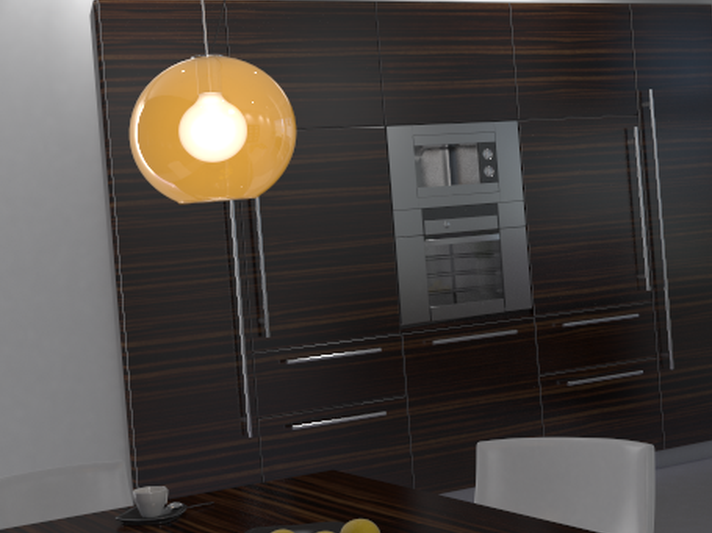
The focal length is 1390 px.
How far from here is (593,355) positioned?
286 inches

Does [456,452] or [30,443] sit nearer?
[30,443]

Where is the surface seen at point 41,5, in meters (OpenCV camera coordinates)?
(-1.34, -1.11, 5.84)

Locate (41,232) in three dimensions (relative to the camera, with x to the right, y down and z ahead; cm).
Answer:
(-133, -15, 583)

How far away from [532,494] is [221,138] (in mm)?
1631

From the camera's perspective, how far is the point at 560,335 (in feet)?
23.5

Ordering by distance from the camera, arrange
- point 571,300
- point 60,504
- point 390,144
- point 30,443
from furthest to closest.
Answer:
point 571,300 → point 390,144 → point 30,443 → point 60,504

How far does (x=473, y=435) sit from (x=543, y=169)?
1403 millimetres

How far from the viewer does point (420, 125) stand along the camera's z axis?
6.74m

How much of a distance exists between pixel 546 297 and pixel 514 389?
51 centimetres

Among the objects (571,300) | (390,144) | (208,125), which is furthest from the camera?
(571,300)

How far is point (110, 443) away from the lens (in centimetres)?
598

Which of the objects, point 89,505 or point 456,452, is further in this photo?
point 456,452

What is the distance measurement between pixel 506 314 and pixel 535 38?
1.42 meters

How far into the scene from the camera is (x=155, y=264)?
6.03 m

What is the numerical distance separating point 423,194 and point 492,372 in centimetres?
96

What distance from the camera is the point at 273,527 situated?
307cm

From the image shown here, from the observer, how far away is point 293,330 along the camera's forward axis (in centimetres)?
637

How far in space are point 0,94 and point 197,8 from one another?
3.21ft

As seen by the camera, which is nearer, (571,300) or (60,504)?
(60,504)

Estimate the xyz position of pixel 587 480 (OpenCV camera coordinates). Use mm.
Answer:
(636, 590, 3861)

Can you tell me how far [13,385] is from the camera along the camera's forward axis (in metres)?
5.76

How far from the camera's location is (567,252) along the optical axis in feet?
23.6
